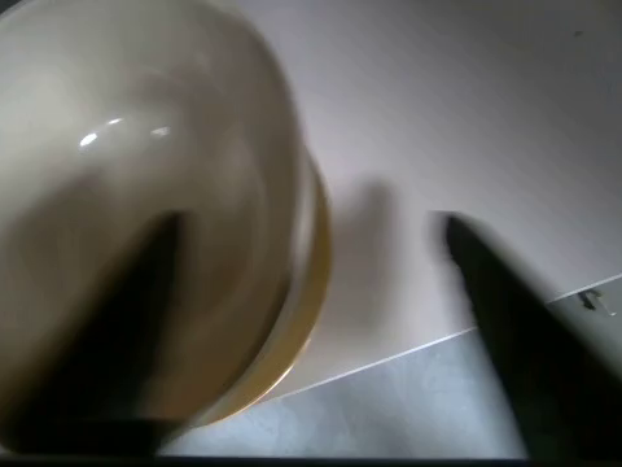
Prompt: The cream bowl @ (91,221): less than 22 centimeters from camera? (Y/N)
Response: Y

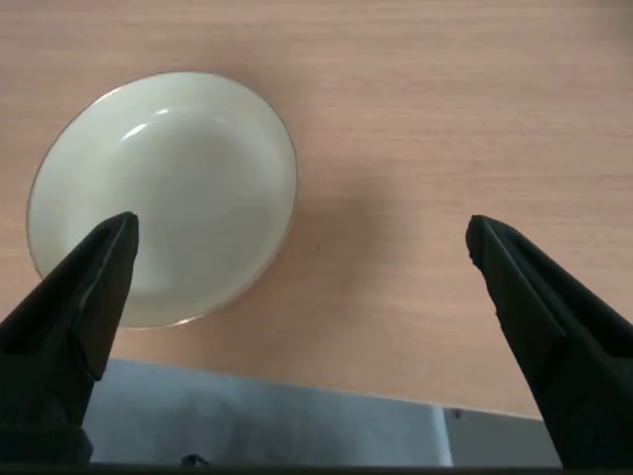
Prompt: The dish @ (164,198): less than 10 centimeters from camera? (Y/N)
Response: N

